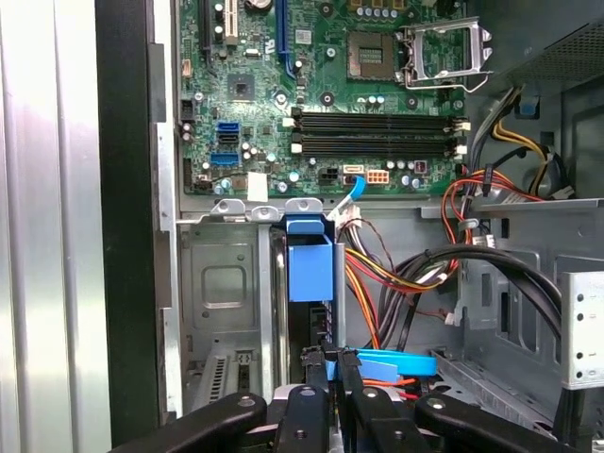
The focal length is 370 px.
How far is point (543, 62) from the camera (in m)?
0.28
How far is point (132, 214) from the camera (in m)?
0.15
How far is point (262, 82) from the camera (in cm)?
30.7
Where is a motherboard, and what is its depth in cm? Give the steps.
Pixel: (294, 98)
Edges: (179, 98), (463, 98)
Apparent size = 463 − 179 = 284 px
True size ≈ 24.5 cm
Distance = focal length × true size ÷ apparent size = 370 × 24.5 ÷ 284 = 31.9 cm
